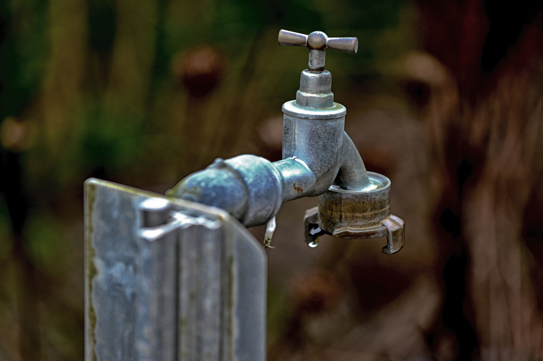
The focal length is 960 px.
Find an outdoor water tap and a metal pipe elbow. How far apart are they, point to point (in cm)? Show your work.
Outdoor water tap: at (305, 164), depth ≈ 59.3 cm
Metal pipe elbow: at (236, 188), depth ≈ 50.9 cm
Gap across the image ≈ 4.2 cm
Depth gap = 59.3 - 50.9 = 8.4 cm
Total distance = √(gap across the image² + depth gap²) = √(4.2² + 8.4²) = 9.4 cm
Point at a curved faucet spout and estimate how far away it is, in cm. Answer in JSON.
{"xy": [352, 168], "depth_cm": 63.7}
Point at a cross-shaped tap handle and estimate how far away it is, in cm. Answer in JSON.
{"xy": [318, 45], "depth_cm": 59.2}
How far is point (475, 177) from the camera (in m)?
0.800
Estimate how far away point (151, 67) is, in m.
0.800
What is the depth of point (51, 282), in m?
0.859
